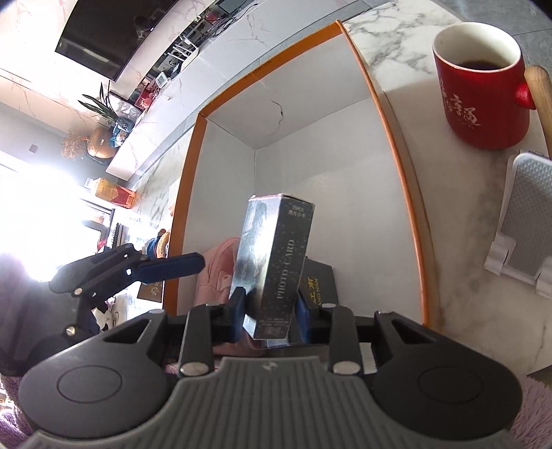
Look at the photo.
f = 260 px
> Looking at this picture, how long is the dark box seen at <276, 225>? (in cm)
Somewhere around 7 cm.
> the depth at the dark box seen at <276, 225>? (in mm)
About 114 mm from the camera.
